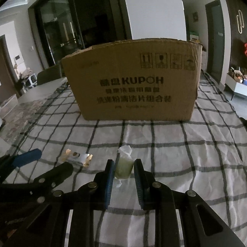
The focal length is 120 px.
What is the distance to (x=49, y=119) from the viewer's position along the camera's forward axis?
0.306 metres

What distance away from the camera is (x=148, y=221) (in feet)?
0.324

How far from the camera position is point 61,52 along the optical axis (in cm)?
139.4

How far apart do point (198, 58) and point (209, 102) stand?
0.578ft

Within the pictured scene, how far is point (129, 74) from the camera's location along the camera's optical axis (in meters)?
0.166

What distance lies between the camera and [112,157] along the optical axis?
178mm

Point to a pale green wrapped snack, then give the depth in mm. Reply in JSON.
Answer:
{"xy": [123, 166], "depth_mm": 108}

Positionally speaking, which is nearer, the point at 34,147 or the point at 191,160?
the point at 191,160

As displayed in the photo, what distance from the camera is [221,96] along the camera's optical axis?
0.254 metres

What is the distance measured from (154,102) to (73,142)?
0.566 feet

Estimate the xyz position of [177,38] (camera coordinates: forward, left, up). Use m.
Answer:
(0.901, -0.561, 0.906)

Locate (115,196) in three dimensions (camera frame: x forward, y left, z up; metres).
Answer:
(0.131, 0.010, -0.095)

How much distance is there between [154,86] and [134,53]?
60mm

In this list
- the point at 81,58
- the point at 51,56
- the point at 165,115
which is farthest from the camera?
the point at 51,56

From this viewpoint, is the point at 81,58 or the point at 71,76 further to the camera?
the point at 71,76

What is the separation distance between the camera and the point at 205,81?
34.1 cm

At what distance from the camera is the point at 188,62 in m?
0.132

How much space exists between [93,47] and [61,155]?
27.5 cm
